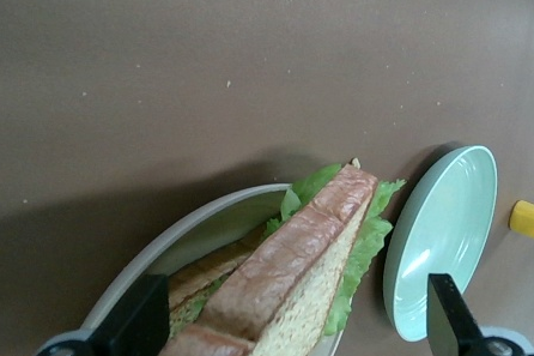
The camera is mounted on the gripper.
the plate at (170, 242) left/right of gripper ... Left.
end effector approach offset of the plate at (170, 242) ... 52 millimetres.
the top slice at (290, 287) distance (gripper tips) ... 4 millimetres.
